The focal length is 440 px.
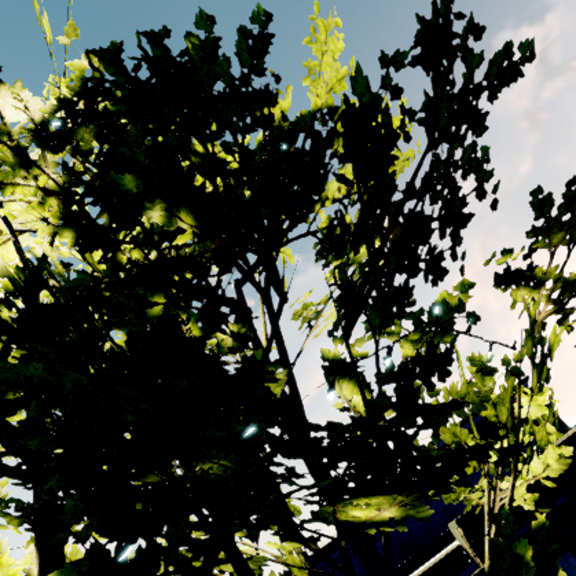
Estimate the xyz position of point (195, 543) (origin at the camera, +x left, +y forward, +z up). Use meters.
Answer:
(0.67, 3.63, -1.89)

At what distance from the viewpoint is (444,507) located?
59.0 feet

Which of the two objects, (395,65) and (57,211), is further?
(57,211)

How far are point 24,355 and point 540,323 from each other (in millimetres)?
4690

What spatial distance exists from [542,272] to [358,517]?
3378 mm

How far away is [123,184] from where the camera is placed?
299 cm

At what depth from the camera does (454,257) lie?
3.80 meters

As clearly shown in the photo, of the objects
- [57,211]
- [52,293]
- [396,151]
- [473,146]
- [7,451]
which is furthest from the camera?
[396,151]

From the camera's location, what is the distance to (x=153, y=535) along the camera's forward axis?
3490 millimetres

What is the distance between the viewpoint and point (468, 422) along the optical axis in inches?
1599

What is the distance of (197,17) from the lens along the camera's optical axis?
343cm

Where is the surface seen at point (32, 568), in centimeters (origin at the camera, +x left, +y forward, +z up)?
(243, 476, -263)

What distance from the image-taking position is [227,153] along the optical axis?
5264mm

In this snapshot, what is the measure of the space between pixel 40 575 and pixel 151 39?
410cm

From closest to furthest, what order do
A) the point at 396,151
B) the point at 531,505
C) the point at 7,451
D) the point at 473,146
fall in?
the point at 7,451
the point at 473,146
the point at 531,505
the point at 396,151

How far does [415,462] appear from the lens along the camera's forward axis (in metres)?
2.91

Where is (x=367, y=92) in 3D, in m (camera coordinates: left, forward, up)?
(-0.45, 2.32, 1.10)

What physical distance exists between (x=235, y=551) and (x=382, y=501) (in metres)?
1.30

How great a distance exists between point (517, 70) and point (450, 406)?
7.88 ft

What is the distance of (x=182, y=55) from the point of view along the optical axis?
319 centimetres

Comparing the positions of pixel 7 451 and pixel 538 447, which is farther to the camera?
pixel 538 447

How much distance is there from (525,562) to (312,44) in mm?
5539

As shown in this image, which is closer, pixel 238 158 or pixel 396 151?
pixel 238 158
